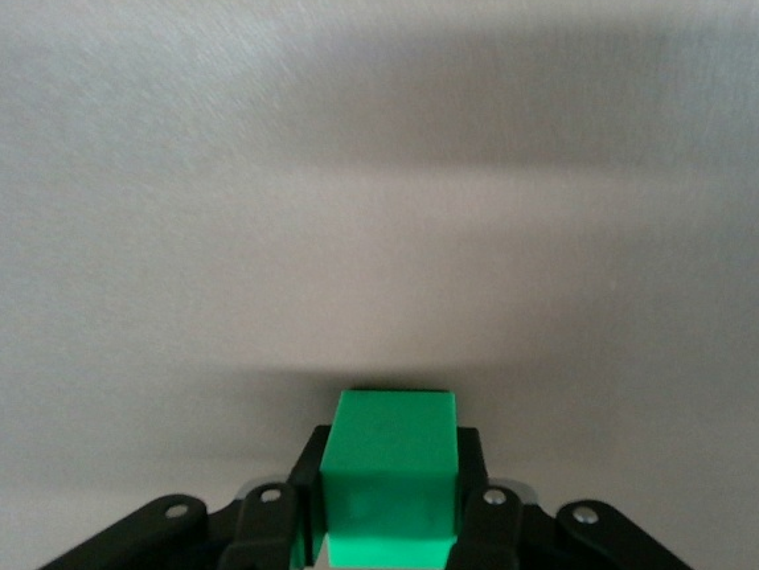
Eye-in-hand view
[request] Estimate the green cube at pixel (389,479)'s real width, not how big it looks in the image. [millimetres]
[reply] About 34 mm.
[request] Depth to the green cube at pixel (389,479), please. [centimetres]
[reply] Looks like 12.6 cm.
